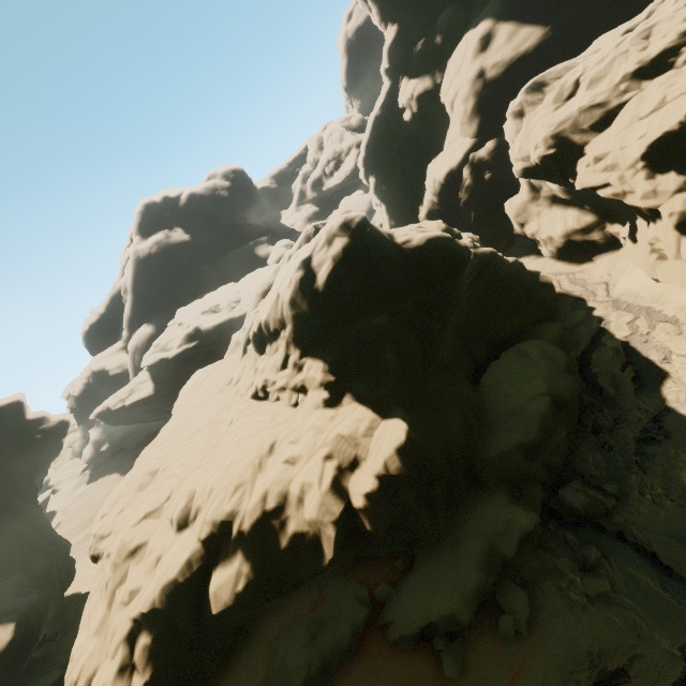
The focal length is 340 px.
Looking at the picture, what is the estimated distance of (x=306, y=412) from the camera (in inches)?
488

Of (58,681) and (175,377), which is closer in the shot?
(58,681)

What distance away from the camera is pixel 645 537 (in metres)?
8.95

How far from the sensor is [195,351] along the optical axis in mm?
47656

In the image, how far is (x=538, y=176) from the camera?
1975cm

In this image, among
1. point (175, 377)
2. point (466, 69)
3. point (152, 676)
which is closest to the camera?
point (152, 676)

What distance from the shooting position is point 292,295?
13219 mm

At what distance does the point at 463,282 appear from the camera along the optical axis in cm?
1512

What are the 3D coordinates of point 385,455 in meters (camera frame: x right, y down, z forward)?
(1.21, 3.19, 9.77)

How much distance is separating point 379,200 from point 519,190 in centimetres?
1956

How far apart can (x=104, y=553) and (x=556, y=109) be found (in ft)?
102

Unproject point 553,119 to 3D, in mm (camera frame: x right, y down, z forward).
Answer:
(11111, -11789, 18094)

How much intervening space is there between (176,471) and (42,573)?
2391cm

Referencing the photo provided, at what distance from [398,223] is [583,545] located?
39.7 meters

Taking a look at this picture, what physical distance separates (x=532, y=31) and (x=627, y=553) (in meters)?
32.3

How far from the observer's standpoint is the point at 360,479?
9.83 m

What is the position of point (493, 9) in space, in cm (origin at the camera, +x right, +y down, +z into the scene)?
(1168, -2590, 2661)

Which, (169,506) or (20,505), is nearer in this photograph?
(169,506)

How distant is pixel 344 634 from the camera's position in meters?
10.0

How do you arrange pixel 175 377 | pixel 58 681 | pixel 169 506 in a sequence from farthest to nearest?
pixel 175 377
pixel 58 681
pixel 169 506

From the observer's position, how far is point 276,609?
38.5 ft

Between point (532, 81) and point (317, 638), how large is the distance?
92.6 ft

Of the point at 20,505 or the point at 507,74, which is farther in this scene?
the point at 20,505
